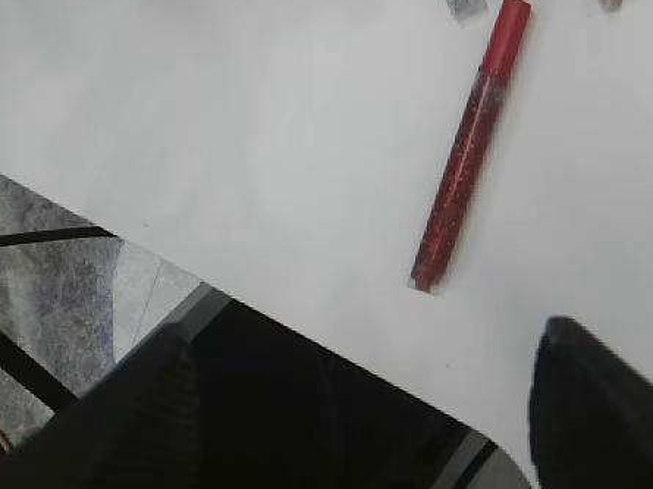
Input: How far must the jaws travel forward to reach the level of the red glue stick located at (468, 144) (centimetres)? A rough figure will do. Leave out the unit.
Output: 19
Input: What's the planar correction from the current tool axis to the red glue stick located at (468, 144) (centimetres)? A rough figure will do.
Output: 5 right / 4 down
